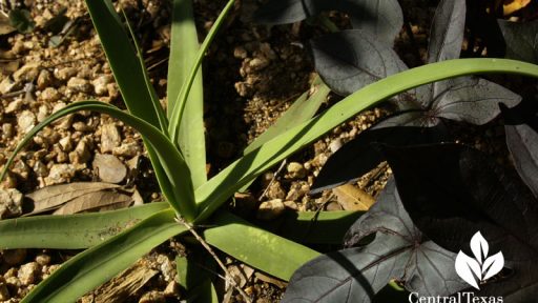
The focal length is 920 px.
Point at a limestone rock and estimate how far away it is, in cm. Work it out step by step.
Pixel: (109, 168)
Edges: (94, 158), (124, 178)
Apparent size = √((124 − 94)² + (178 − 158)²) = 36 px
Physical size ≈ 2.0 cm
Depth = focal length × physical size ÷ apparent size = 920 × 2.0 ÷ 36 = 51.1 cm
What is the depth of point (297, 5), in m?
0.441
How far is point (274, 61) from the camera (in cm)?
54.3
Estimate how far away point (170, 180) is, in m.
0.434
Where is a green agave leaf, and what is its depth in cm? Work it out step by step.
Pixel: (147, 80)
Edges: (123, 11), (165, 133)
Apparent size = √((165 − 123)² + (133 − 11)²) = 129 px
Physical size ≈ 6.0 cm
Depth = focal length × physical size ÷ apparent size = 920 × 6.0 ÷ 129 = 42.8 cm
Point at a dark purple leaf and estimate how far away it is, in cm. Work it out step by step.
Pixel: (369, 155)
Edges: (311, 187), (442, 125)
Apparent size = √((442 − 311)² + (187 − 125)²) = 145 px
Physical size ≈ 6.6 cm
Depth = focal length × physical size ÷ apparent size = 920 × 6.6 ÷ 145 = 41.9 cm
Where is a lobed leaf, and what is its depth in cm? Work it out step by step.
Pixel: (353, 60)
Edges: (313, 56), (405, 64)
Apparent size = √((405 − 313)² + (64 − 56)²) = 92 px
Physical size ≈ 4.2 cm
Depth = focal length × physical size ÷ apparent size = 920 × 4.2 ÷ 92 = 42.0 cm
